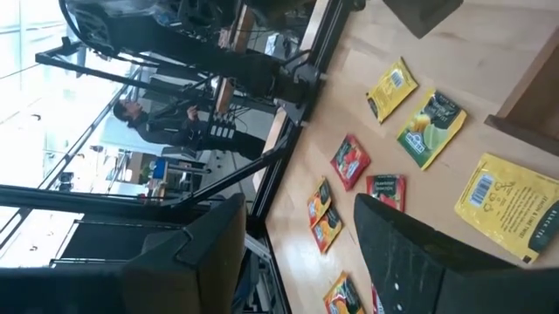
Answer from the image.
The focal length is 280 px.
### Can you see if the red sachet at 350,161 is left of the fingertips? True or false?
False

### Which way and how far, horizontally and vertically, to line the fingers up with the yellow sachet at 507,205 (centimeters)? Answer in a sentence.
Adjust 18.1 cm to the right and 6.5 cm down.

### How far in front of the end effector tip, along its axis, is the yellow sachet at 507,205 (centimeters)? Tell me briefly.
Roughly 10.9 cm ahead of the tips.

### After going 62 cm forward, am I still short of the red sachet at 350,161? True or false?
False

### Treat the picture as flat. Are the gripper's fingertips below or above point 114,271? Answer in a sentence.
In the picture, the gripper's fingertips are above point 114,271.

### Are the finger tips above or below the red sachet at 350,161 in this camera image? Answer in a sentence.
In the camera image, the finger tips are below the red sachet at 350,161.

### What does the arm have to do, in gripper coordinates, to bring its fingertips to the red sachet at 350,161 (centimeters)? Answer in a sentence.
The fingertips will meet the red sachet at 350,161 after a gripper-frame move of 10.3 cm to the right, 11.1 cm down and 32.0 cm forward.

